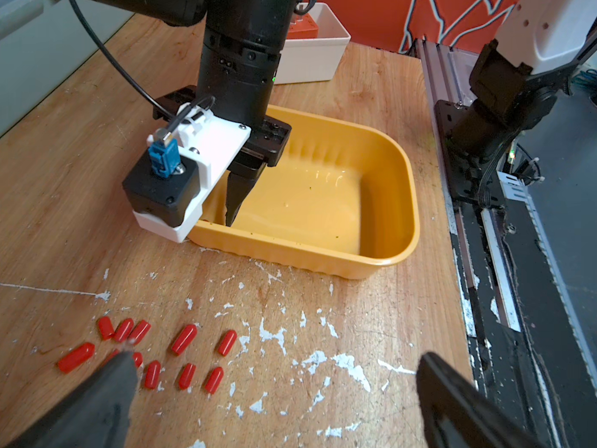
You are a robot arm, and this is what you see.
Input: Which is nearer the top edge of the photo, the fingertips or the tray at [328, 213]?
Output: The tray at [328, 213]
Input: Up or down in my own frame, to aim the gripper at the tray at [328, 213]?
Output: Down
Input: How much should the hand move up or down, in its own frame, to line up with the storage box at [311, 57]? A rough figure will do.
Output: Up: 3 in
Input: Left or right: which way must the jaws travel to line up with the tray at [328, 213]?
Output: Right
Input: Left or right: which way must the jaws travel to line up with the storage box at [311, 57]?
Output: Right
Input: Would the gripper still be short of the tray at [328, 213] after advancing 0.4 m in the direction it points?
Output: No
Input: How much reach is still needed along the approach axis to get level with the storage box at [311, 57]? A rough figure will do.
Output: 17 in
